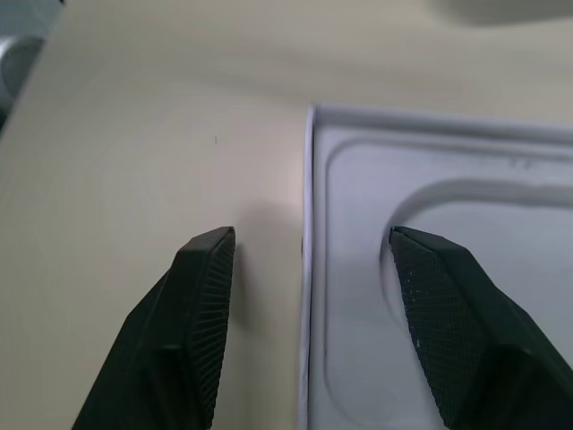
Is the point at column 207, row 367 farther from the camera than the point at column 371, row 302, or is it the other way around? point at column 371, row 302
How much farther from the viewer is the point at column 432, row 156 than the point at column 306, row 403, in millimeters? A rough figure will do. 27
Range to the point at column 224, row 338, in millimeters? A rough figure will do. 76
